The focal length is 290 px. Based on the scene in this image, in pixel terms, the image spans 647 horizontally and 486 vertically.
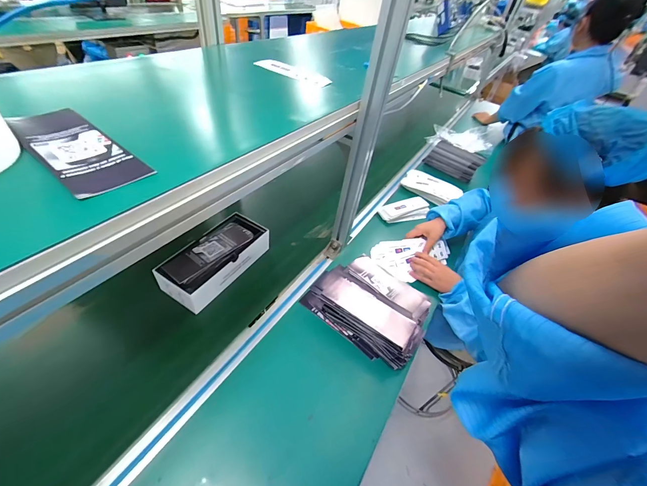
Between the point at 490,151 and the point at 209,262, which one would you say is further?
the point at 490,151

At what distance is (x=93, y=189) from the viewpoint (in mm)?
298

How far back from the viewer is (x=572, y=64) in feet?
3.98

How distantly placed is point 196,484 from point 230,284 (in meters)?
0.37

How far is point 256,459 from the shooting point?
1.673 ft

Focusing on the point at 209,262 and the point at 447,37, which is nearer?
the point at 209,262

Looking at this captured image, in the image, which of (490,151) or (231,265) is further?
(490,151)

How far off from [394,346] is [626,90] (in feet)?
8.18

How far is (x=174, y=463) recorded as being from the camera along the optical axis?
468 millimetres

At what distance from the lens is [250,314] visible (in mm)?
688

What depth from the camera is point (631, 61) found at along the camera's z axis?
165.7 cm

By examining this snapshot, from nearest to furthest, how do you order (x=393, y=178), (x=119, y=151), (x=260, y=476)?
1. (x=119, y=151)
2. (x=260, y=476)
3. (x=393, y=178)

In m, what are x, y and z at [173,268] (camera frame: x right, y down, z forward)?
(-0.333, 0.057, 0.639)

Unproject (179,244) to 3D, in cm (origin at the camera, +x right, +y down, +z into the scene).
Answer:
(-40.2, 0.5, 80.3)

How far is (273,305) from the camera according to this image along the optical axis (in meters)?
0.70

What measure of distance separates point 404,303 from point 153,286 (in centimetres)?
60.8

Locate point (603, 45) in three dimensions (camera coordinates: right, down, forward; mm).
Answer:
(1123, -788, 1135)

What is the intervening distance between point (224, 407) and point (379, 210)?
74.1cm

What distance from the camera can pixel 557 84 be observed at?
121.8 centimetres

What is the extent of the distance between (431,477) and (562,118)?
124.9 centimetres

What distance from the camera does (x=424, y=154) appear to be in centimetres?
129.4

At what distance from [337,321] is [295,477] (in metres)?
0.29

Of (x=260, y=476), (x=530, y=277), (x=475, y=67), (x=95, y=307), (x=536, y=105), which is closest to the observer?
(x=530, y=277)
